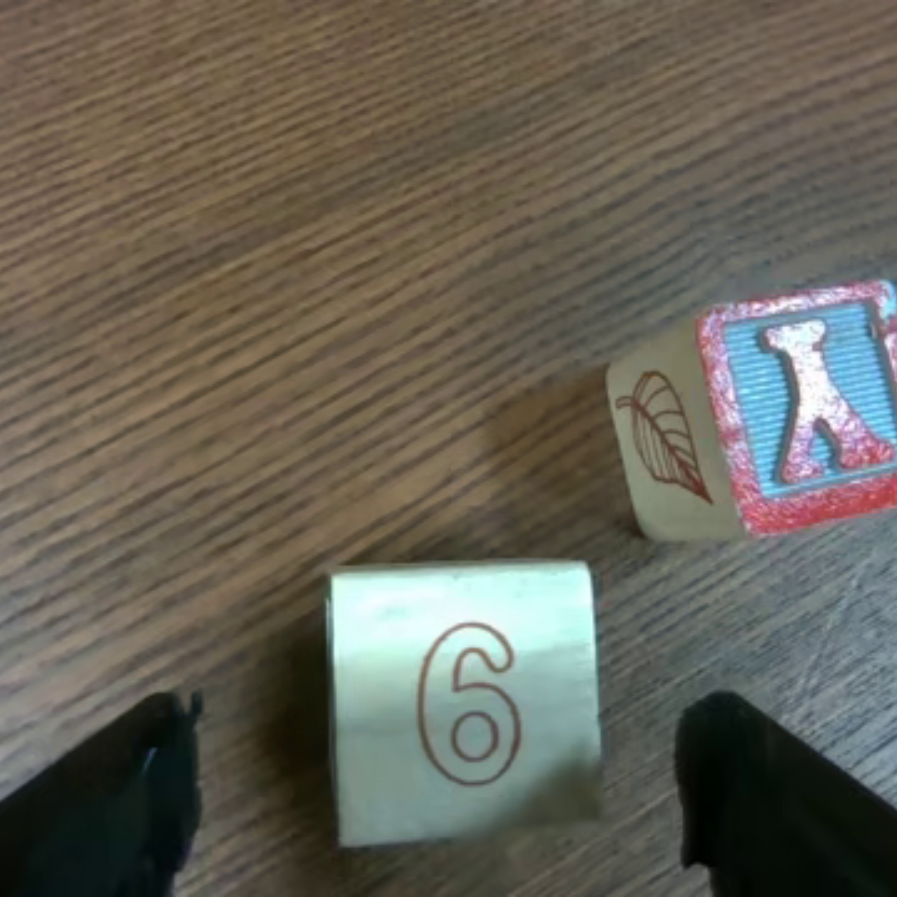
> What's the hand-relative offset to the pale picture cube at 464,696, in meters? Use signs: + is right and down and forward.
+0.002, -0.007, -0.001
